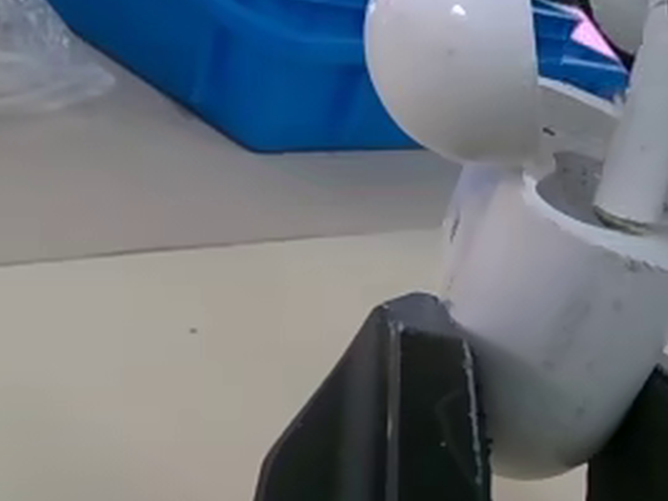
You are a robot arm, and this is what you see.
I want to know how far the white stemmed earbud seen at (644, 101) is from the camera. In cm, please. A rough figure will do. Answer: 7 cm
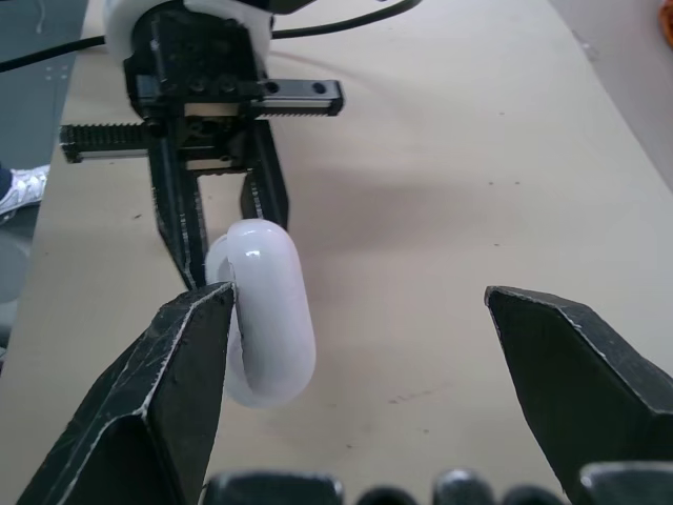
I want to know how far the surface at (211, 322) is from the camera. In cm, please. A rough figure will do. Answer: 8 cm
